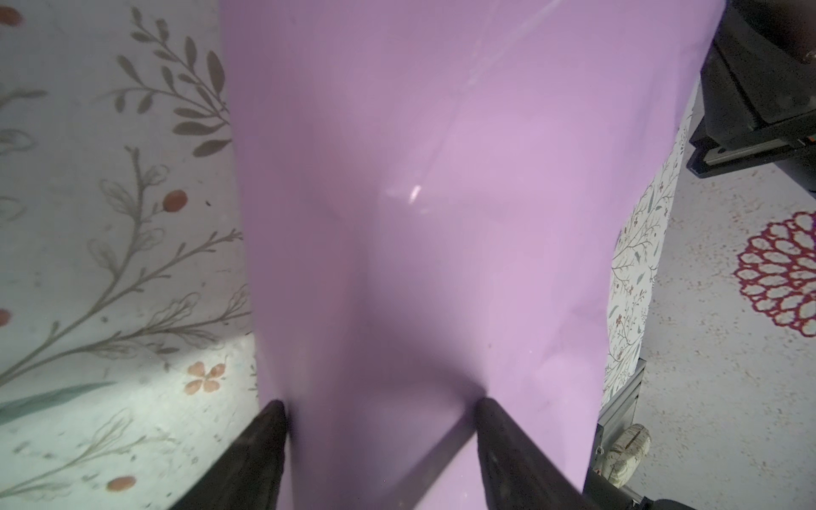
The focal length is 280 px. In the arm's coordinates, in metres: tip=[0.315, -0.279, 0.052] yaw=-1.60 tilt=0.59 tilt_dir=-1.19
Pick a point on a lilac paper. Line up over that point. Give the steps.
Lilac paper: at (454, 139)
Going straight down, the gripper lands at: (381, 416)
Gap right in the picture ≈ 0.005 m
Gap up in the picture ≈ 0.079 m
Picture right, in the arm's axes = (cos(yaw), sin(yaw)) = (cos(-1.60), sin(-1.60)) = (-0.029, -1.000)
Picture up, in the arm's axes = (-sin(yaw), cos(yaw)) = (1.000, -0.029)
Move = gap right × picture right + gap up × picture up = 0.005 × (-0.029, -1.000) + 0.079 × (1.000, -0.029) = (0.079, -0.007) m
Target = tip + move = (0.315, -0.279) + (0.079, -0.007) = (0.394, -0.286) m
Distance to move = √(0.079² + (-0.007)²) = 0.079 m
Already lined up (within 0.02 m)? 0.079 ≥ 0.02, so no
